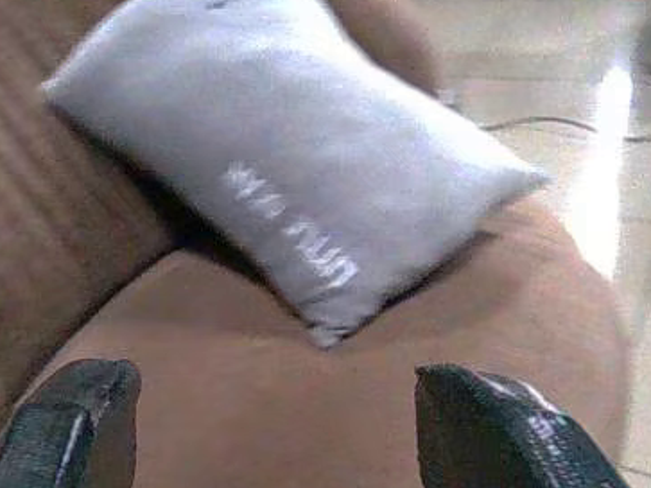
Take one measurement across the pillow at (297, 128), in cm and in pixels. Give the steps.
Actual size ~ 20.7 cm
Endpoints: (212, 223), (363, 55)
Size in pixels = sqrt((363 - 212)**2 + (223 - 55)**2) = 226 px
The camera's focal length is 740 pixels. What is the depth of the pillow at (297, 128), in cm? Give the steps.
Distance from the camera = focal length * actual size / size in pixels = 740 * 20.7 / 226 = 67.8 cm
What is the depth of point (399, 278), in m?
0.615
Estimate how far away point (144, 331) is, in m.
0.742
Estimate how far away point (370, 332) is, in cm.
63.4
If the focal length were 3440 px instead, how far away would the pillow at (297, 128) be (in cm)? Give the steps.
Distance from the camera = focal length * actual size / size in pixels = 3440 * 20.7 / 226 = 315.1 cm
